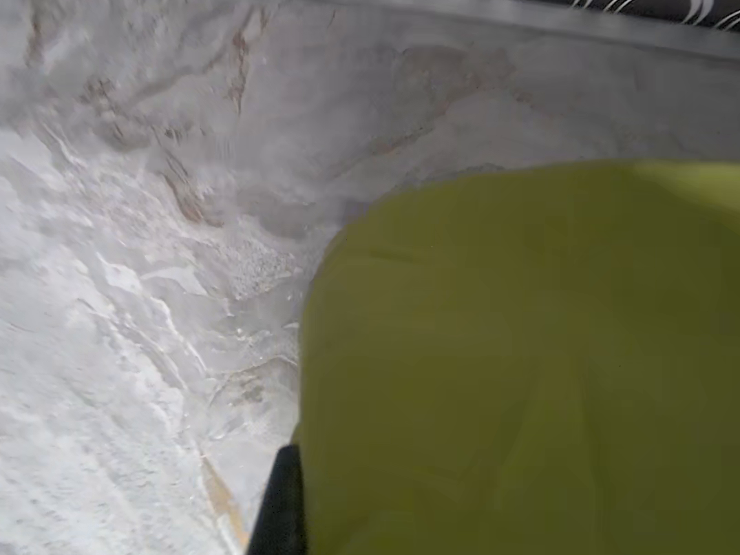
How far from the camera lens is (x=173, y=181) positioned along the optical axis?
0.265 metres

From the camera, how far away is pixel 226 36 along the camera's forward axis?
0.283 metres

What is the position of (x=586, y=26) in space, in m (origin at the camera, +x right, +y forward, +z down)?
(0.153, 0.332, -0.169)

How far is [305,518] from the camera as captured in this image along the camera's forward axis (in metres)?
0.079

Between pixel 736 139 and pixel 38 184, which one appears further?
pixel 736 139

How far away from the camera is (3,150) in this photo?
25.2cm

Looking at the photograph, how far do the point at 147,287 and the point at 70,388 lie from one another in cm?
6.3

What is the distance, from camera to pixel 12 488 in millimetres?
230

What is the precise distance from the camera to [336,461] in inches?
3.74

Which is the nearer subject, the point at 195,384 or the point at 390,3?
the point at 195,384

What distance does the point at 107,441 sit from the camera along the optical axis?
0.240 metres

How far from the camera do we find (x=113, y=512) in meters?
0.236

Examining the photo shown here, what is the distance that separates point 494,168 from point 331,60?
0.124 metres

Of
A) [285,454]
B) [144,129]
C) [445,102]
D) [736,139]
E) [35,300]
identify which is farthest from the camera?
[736,139]

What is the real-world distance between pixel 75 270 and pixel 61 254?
0.013 metres

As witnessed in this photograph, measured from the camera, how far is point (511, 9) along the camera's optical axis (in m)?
0.328

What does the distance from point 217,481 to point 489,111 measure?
260 mm

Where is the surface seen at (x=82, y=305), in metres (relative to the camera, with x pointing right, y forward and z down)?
(-0.163, 0.247, 0.014)

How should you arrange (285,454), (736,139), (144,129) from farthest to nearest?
(736,139) → (144,129) → (285,454)

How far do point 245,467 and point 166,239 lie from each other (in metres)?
0.126

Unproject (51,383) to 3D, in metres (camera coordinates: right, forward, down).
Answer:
(-0.173, 0.239, 0.053)

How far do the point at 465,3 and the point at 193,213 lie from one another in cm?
23.7

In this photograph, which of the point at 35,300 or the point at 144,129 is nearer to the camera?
the point at 35,300
